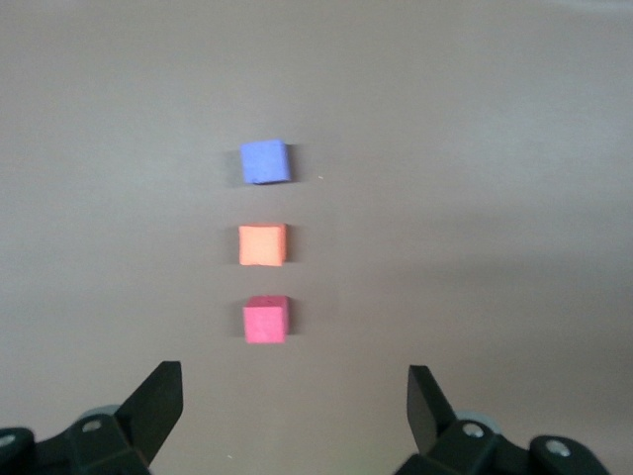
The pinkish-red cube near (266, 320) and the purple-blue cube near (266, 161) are 24 cm apart.
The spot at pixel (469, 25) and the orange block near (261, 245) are 46 cm apart.
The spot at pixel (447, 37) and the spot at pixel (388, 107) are 14 cm apart.
